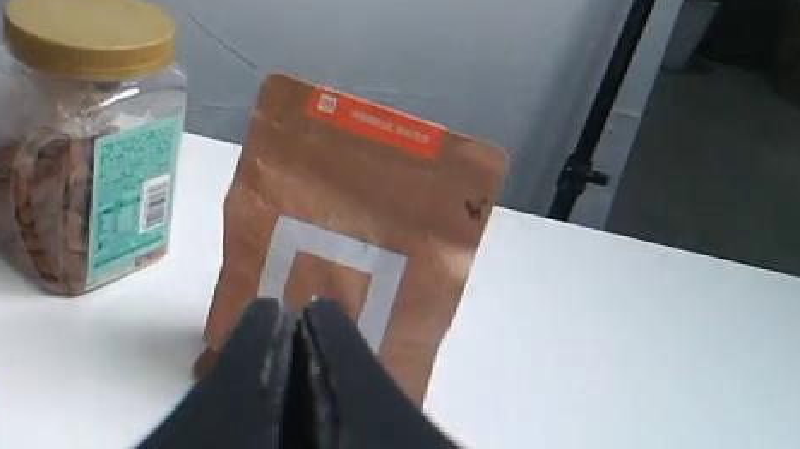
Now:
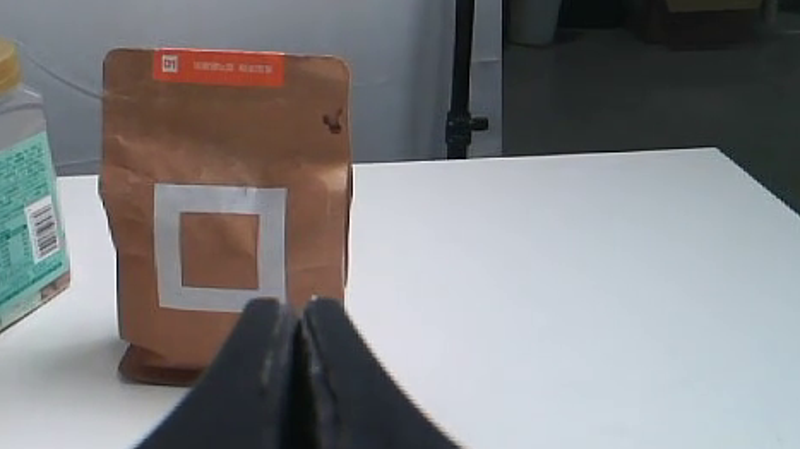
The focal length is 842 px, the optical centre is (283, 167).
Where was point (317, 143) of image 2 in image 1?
[452, 223]
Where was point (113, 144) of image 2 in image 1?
[250, 166]
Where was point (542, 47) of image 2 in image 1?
[672, 72]
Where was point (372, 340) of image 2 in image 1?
[444, 410]
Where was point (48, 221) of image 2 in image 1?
[161, 197]
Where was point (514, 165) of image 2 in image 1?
[633, 249]
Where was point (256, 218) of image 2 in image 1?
[368, 277]
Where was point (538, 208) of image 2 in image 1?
[643, 306]
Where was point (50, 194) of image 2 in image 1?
[169, 171]
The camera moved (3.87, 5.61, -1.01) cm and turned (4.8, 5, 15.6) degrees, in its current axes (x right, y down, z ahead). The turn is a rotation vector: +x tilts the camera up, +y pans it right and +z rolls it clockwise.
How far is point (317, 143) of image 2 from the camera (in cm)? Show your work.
Match in image 1: (452, 223)
Lens distortion: small
With the camera's turn undone = (452, 223) rotated by (-4.8, -5, -15.6) degrees = (397, 255)
Disparity in y = 255 - 143 = 112 px
Pixels from centre = 255 - 167 = 88 px
Depth = (focal length * move down - pixels from centre * move ahead) / disparity = (842 * 5.61 - 88 * (-1.01)) / 112 = (4723.62 - (-88.88)) / 112 = 4812.5 / 112 = 43.0 cm
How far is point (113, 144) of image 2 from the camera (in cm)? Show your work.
Match in image 1: (250, 166)
Lens distortion: small
With the camera's turn undone = (250, 166) rotated by (-4.8, -5, -15.6) degrees = (187, 255)
Disparity in y = 255 - 144 = 111 px
Pixels from centre = 255 - 167 = 88 px
Depth = (focal length * move down - pixels from centre * move ahead) / disparity = (842 * 5.61 - 88 * (-1.01)) / 111 = (4723.62 - (-88.88)) / 111 = 4812.5 / 111 = 43.4 cm
